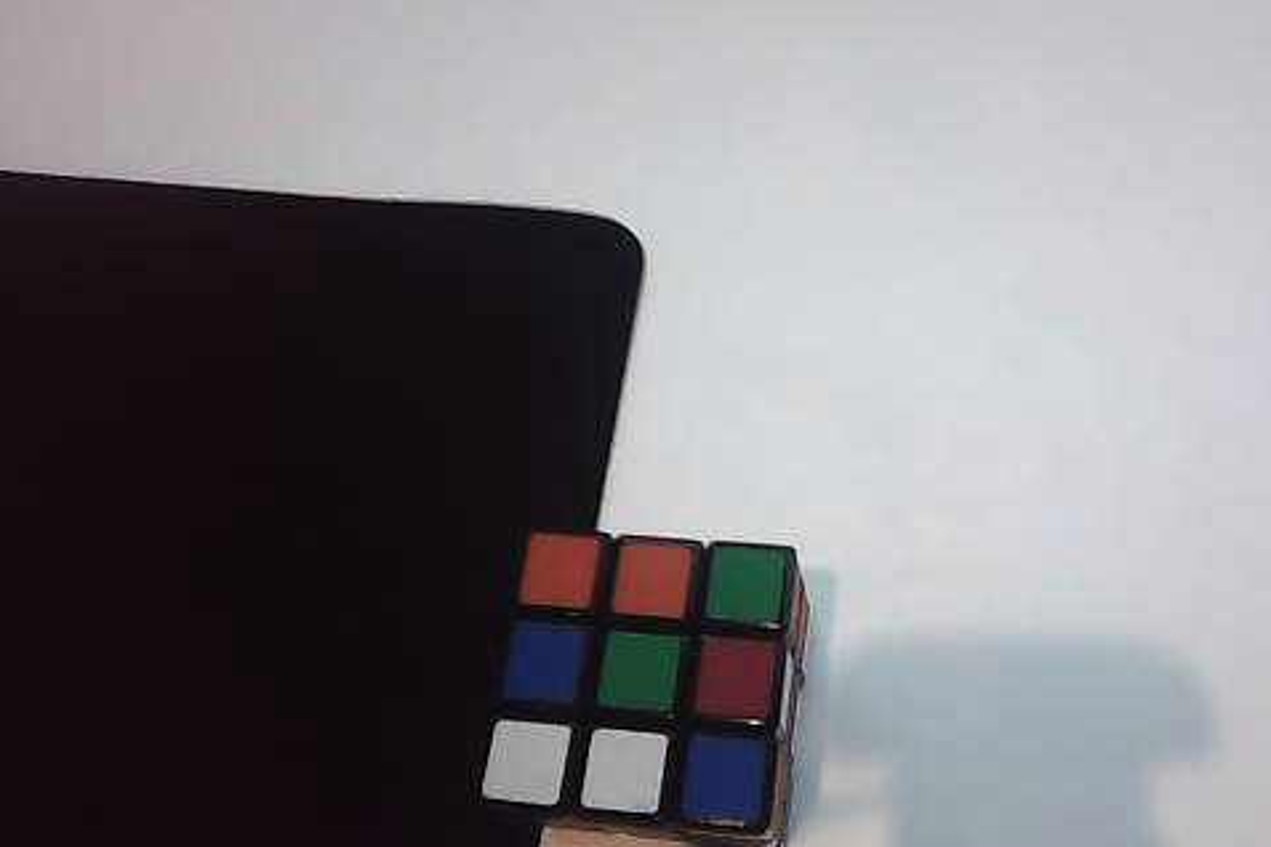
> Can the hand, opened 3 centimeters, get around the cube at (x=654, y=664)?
no
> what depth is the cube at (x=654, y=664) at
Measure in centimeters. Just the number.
23.7
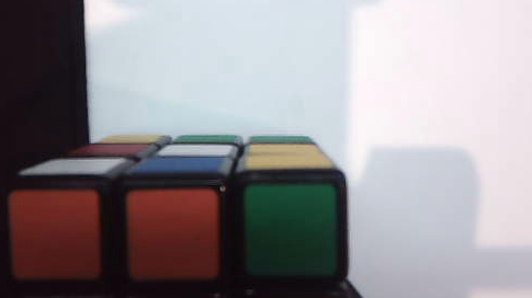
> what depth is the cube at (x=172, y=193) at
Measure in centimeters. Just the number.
8.1
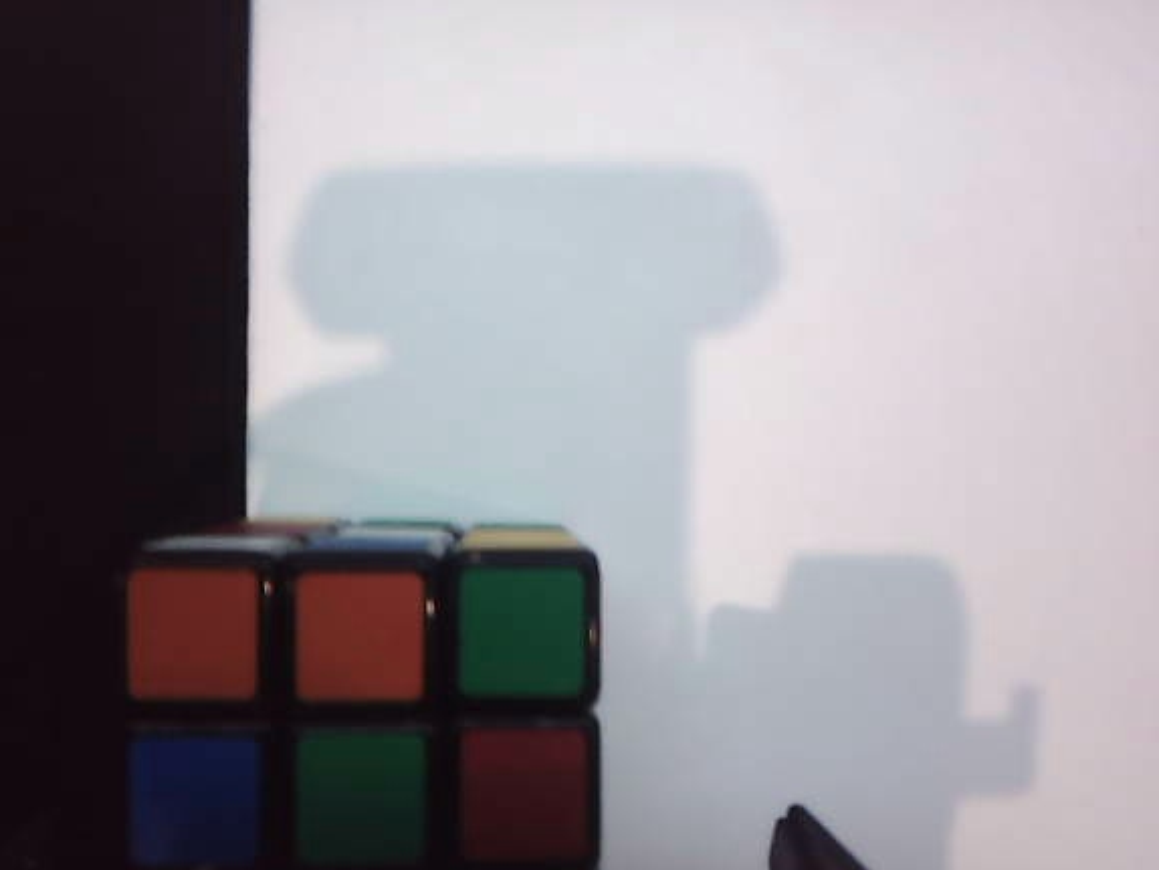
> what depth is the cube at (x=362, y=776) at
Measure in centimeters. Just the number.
10.8
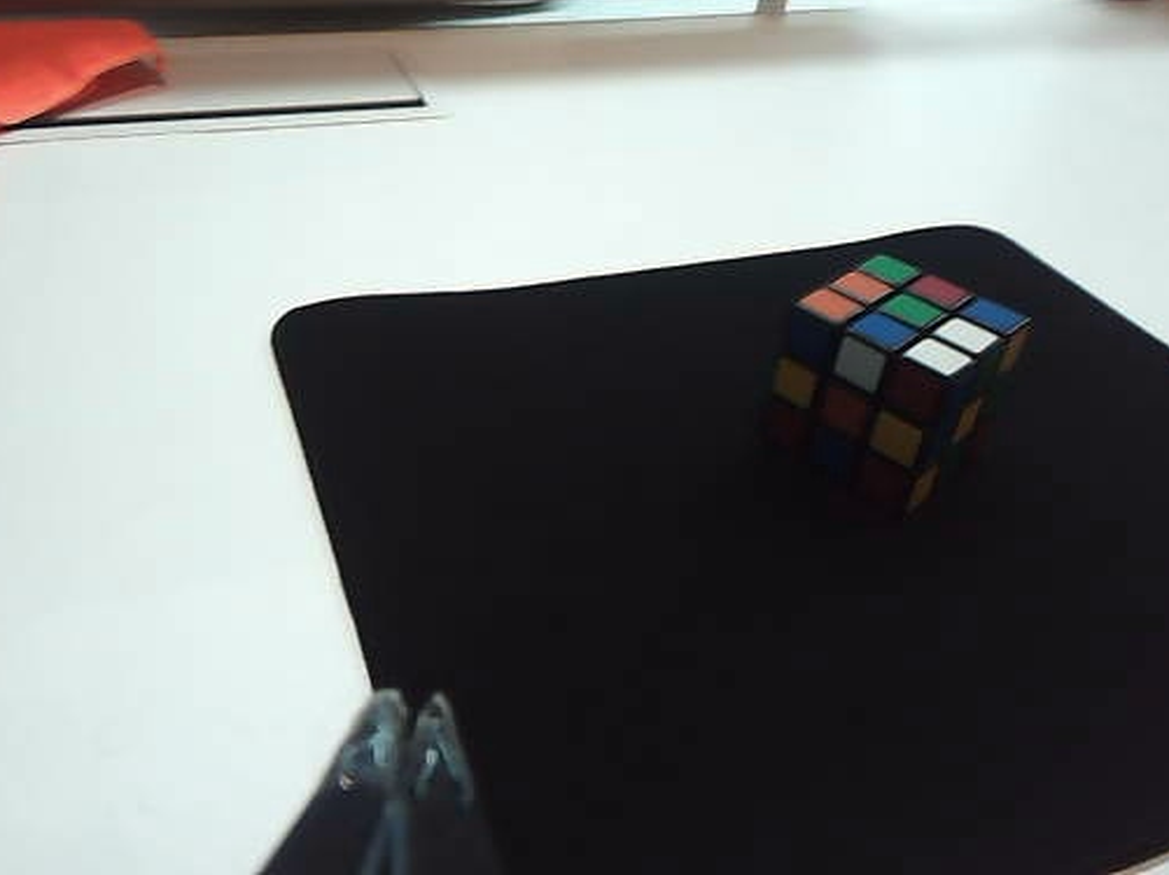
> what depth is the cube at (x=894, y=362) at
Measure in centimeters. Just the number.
33.4
